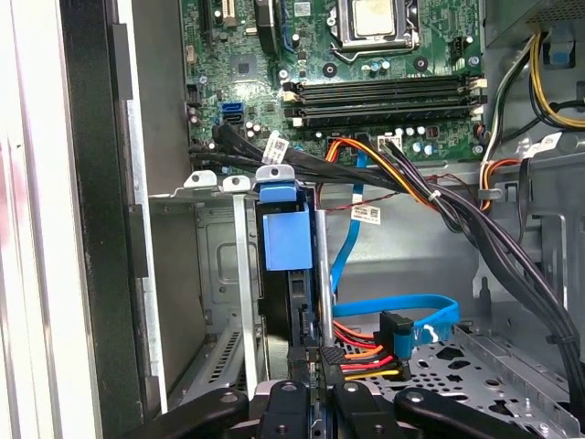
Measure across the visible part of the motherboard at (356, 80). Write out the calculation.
Actual size ≈ 24.0 cm
Edges: (186, 80), (484, 80)
Size in the image = 484 − 186 = 298 px
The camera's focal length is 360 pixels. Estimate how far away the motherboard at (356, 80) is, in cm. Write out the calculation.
Depth = focal length × actual size ÷ size in the image = 360 × 24.0 ÷ 298 = 29.0 cm
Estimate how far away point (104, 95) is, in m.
0.15
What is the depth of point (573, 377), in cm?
18.8
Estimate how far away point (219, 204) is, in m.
0.32
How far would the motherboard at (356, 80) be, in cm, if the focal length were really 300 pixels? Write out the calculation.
Depth = focal length × actual size ÷ size in the image = 300 × 24.0 ÷ 298 = 24.2 cm
